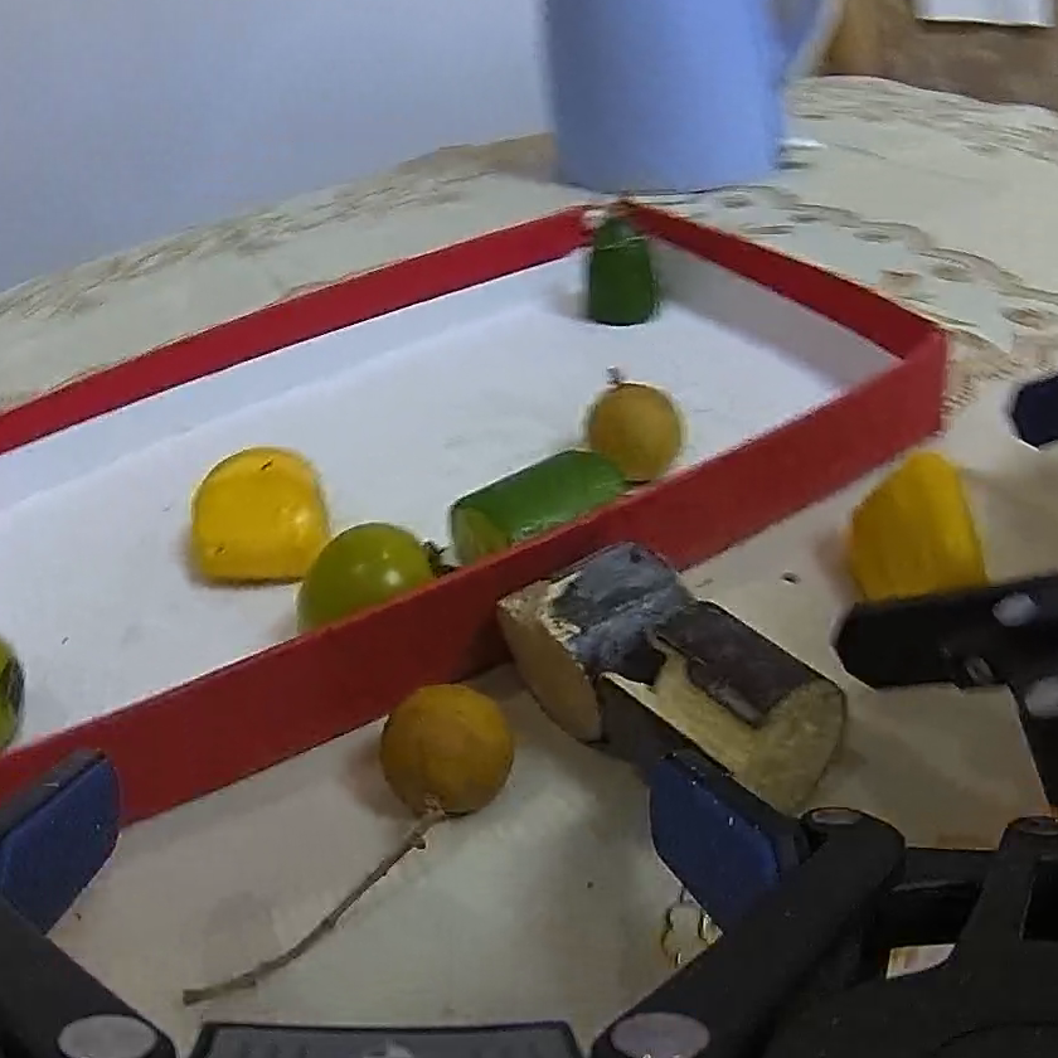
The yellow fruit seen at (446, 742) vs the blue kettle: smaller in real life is the yellow fruit.
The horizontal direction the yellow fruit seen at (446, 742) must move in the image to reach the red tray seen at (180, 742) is left.
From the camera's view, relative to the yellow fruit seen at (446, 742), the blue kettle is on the right.
